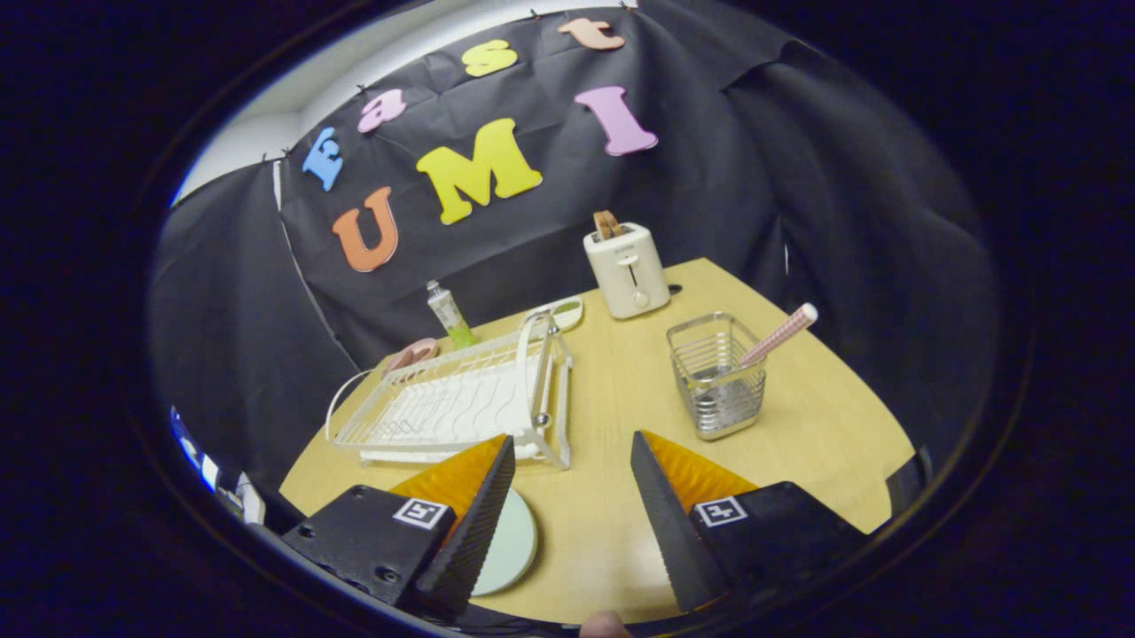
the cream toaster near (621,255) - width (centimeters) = 12.3
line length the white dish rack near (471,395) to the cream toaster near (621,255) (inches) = 14.9
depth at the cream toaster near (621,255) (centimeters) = 48.6
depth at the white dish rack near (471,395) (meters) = 0.447
